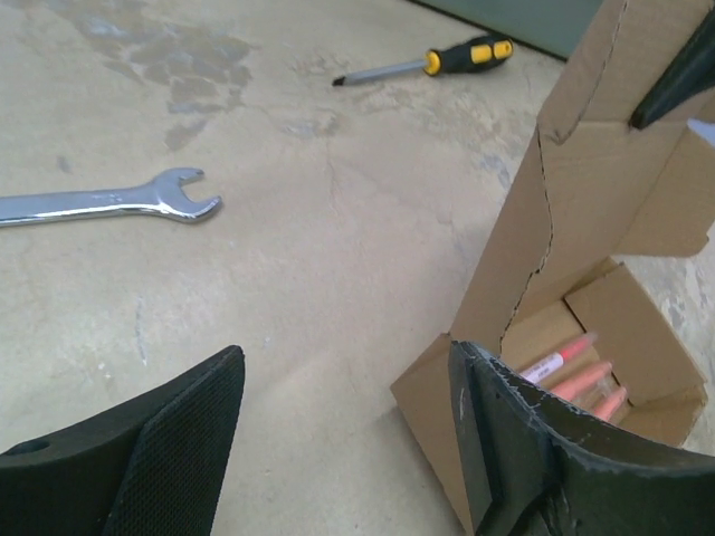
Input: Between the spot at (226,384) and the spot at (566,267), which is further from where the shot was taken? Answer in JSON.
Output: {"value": "spot at (566,267)"}
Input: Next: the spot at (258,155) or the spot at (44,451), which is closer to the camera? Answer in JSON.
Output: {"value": "spot at (44,451)"}
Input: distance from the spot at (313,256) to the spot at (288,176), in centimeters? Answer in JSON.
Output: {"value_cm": 5.6}
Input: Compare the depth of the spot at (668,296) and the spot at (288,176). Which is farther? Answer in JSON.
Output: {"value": "spot at (668,296)"}
